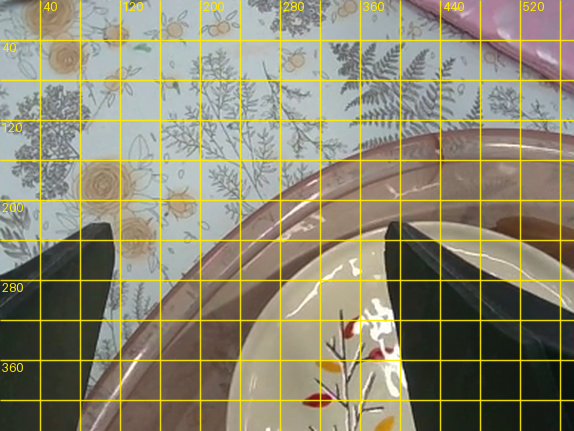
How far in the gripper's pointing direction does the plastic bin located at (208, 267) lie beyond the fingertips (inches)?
1.2
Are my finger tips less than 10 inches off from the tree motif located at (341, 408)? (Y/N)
Y
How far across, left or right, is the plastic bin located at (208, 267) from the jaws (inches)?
left by 0.6
